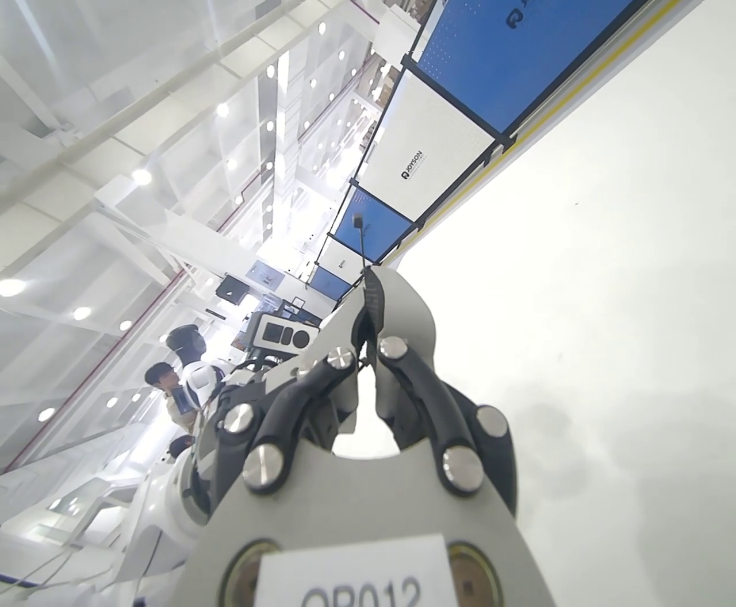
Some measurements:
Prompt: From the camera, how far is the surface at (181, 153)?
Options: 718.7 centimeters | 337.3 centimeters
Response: 337.3 centimeters

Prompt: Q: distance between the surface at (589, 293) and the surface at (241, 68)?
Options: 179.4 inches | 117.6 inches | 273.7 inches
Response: 179.4 inches

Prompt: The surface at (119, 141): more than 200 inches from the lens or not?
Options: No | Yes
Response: No

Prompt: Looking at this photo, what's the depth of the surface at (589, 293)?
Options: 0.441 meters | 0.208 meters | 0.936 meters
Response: 0.208 meters

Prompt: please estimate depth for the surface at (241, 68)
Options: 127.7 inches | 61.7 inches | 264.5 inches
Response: 127.7 inches

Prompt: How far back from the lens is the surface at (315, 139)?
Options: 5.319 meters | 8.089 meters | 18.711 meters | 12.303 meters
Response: 5.319 meters

